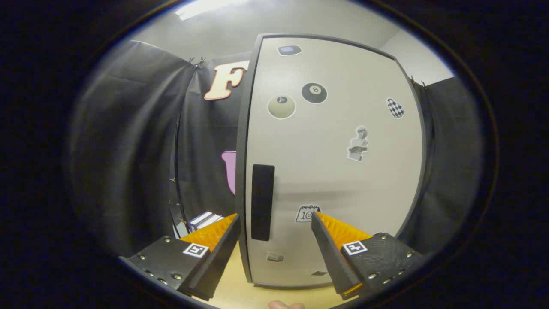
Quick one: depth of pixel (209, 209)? Roughly 0.729 m
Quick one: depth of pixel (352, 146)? Roughly 0.230 m
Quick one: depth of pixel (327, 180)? Roughly 0.237 m
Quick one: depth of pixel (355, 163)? Roughly 0.231 m
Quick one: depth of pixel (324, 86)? Roughly 0.228 m
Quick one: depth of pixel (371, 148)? Roughly 0.228 m
